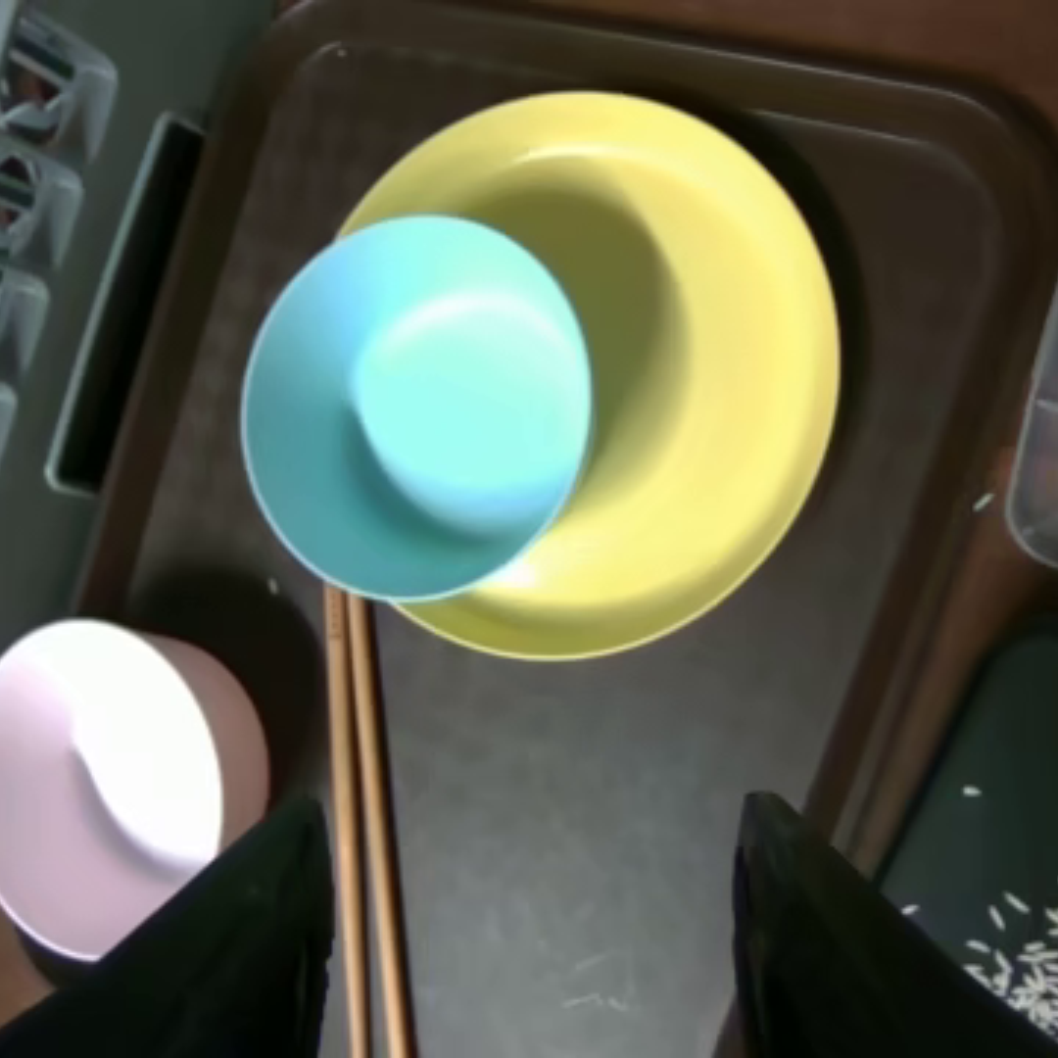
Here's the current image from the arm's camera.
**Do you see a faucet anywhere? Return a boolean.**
False

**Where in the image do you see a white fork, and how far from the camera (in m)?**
I can't answer that: there isn't a white fork in the photo.

**Estimate depth: the blue bowl at (418, 409).**
Around 0.341 meters

**Can you see a pink bowl? Return a boolean.**
True

**Does the photo show a yellow plate? Return a boolean.**
True

